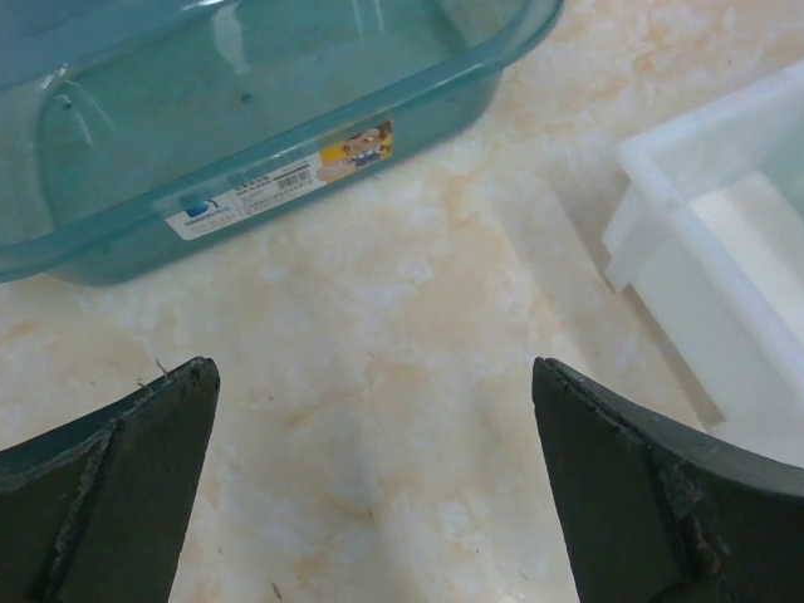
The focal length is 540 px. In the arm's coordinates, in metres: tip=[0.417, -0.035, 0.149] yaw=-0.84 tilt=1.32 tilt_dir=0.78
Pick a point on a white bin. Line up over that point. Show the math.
White bin: pixel (750, 235)
Where the gripper would land: (419, 454)
Error right in the picture ≈ 0.180 m
Error up in the picture ≈ 0.108 m
Picture right, in the arm's axes = (cos(yaw), sin(yaw)) = (cos(-0.84), sin(-0.84)) = (0.667, -0.745)
Picture up, in the arm's axes = (-sin(yaw), cos(yaw)) = (0.745, 0.667)
Move = error right × picture right + error up × picture up = 0.180 × (0.667, -0.745) + 0.108 × (0.745, 0.667) = (0.201, -0.062) m
New position = tip + move = (0.417, -0.035) + (0.201, -0.062) = (0.618, -0.097) m
Distance to move = √(0.201² + (-0.062)²) = 0.210 m
Lined up before moving (within 0.02 m)? 0.210 ≥ 0.02, so no
